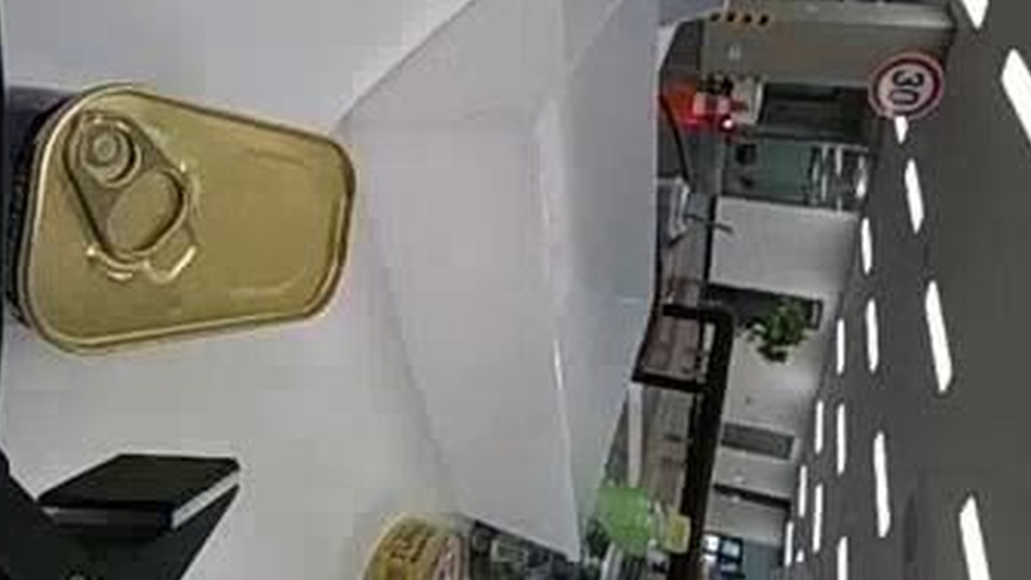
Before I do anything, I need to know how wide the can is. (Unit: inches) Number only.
2.1
